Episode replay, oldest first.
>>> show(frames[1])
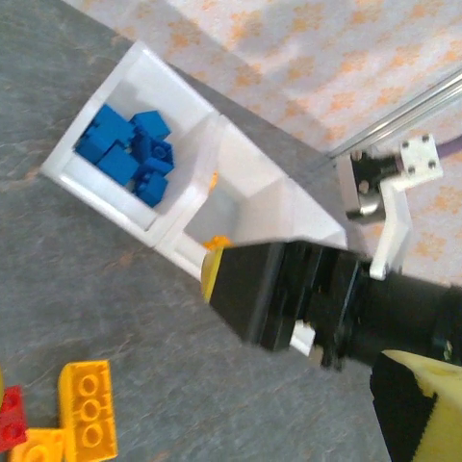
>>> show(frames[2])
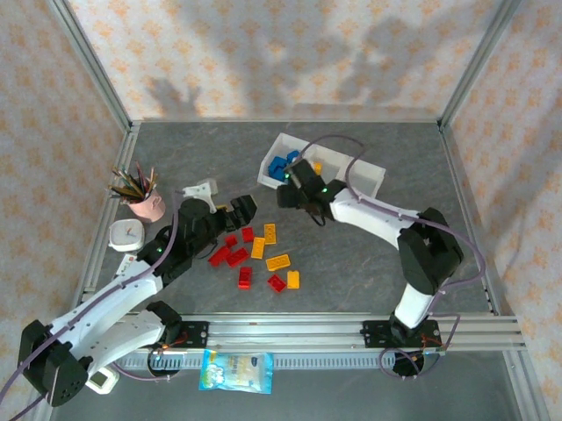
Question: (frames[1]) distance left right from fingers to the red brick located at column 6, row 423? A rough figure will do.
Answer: left 4 inches

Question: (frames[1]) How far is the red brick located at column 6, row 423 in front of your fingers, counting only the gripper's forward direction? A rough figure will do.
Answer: ~3 inches

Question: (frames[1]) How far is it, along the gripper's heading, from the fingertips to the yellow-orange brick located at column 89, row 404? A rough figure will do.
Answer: ~4 inches

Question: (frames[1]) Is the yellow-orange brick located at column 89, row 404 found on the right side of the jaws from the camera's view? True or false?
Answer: false

